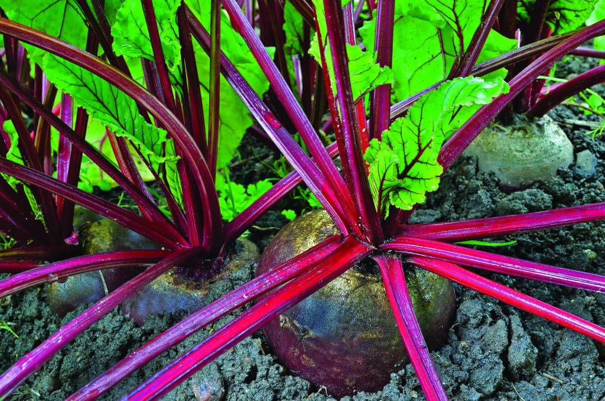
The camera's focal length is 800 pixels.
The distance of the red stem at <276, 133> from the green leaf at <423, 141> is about 8.6 cm.
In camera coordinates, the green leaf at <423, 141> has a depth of 35.0 cm.
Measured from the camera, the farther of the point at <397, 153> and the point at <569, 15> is the point at <569, 15>.
